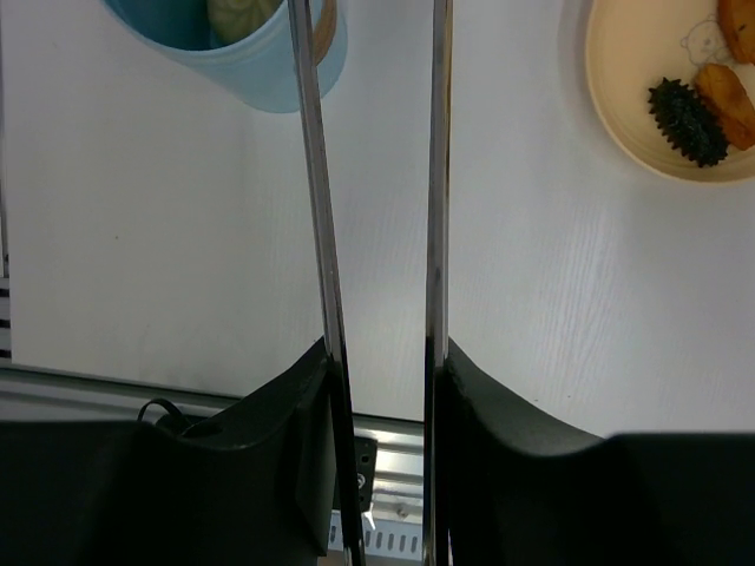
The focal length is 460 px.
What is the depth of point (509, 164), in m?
0.362
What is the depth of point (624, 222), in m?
0.368
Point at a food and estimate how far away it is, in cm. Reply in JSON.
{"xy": [688, 124], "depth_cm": 32.8}
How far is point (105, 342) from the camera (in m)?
0.405
